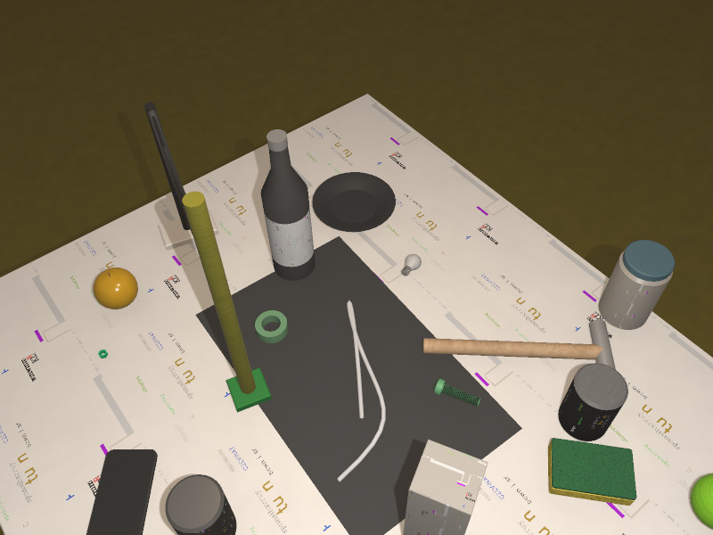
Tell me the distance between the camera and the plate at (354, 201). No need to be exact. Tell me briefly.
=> That's 4 feet.
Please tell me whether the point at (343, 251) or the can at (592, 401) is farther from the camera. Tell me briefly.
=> The point at (343, 251), it's more distant.
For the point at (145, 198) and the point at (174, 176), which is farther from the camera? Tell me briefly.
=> Probably the point at (145, 198).
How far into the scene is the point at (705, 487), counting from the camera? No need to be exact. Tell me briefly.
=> The depth is 3 feet.
